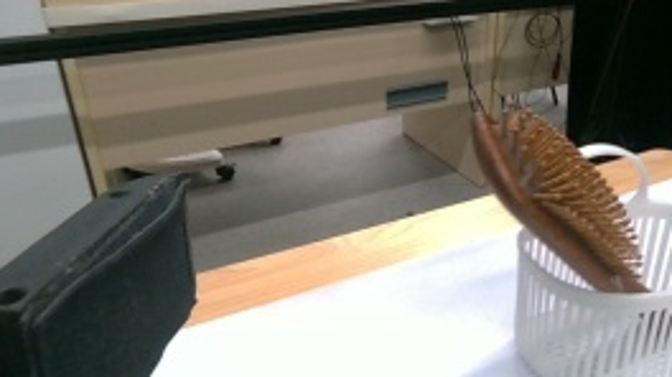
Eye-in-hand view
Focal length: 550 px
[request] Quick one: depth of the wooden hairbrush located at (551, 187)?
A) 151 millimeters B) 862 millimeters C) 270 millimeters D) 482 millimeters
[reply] C)
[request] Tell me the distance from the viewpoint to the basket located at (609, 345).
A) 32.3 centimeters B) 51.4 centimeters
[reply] A)
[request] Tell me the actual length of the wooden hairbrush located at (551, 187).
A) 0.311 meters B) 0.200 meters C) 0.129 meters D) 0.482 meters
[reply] C)
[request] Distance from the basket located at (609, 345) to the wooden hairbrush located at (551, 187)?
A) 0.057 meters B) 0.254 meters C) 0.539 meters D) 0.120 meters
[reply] D)
